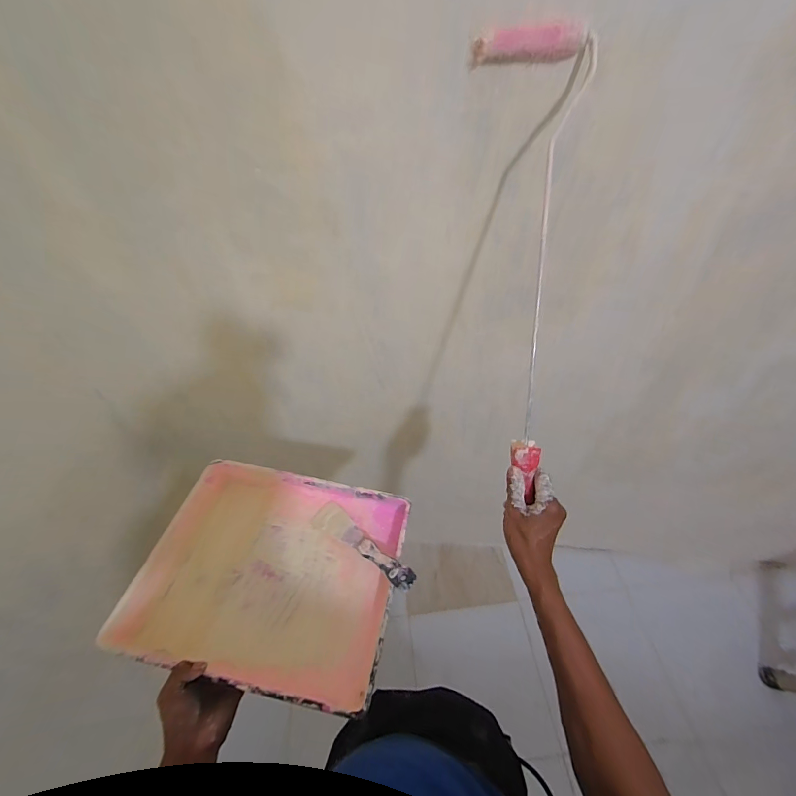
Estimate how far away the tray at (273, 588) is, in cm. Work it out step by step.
Edge pixels: (112, 610), (375, 681)
Real span ~ 41.0 cm
Span in the image = sqrt((375 - 112)**2 + (681 - 610)**2) = 272 px
Focal length ~ 360 px
Distance = focal length * real span / span in the image = 360 * 41.0 / 272 = 54.3 cm
